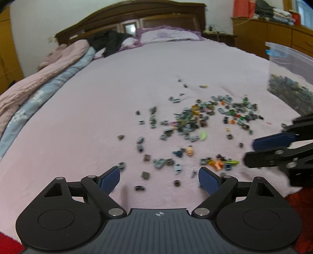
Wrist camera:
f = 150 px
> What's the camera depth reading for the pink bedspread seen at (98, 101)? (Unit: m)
Roughly 0.374 metres from the viewpoint.
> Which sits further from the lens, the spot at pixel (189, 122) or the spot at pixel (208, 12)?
That would be the spot at pixel (208, 12).
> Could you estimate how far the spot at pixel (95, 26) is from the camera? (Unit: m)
Close to 1.424 metres.
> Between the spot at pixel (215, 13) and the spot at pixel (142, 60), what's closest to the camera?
Looks like the spot at pixel (142, 60).
